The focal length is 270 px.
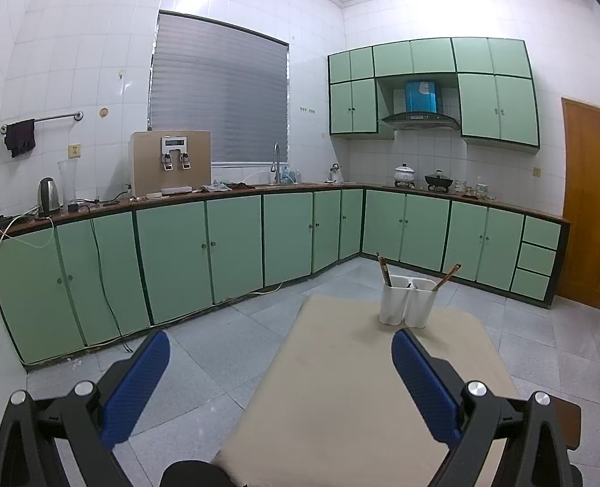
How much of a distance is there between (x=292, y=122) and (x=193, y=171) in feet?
4.651

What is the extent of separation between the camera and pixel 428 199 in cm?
236.4

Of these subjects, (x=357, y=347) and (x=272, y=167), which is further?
(x=272, y=167)

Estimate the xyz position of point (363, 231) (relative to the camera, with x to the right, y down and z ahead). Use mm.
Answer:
(689, -134, 2937)

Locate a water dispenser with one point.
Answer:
[170,161]

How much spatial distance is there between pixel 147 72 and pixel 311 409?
220.7 centimetres

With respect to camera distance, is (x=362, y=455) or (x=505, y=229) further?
(x=505, y=229)

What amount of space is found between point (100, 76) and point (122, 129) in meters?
0.468

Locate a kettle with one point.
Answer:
[48, 197]

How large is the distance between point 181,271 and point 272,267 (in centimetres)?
72.8

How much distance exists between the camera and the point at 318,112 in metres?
2.906

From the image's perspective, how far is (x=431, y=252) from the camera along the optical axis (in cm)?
243.7

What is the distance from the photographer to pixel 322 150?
3063 millimetres

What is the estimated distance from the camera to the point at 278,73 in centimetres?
238.7

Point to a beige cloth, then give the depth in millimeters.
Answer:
[359,392], 472 millimeters

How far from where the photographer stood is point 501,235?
191.2 cm

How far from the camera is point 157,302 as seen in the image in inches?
55.82

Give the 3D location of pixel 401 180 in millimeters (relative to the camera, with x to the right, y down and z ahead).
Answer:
(1082, -673, 2712)

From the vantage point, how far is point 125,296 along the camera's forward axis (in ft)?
4.131

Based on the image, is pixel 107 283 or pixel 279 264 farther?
pixel 279 264

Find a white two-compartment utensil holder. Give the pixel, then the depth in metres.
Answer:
(402, 301), 0.686 metres
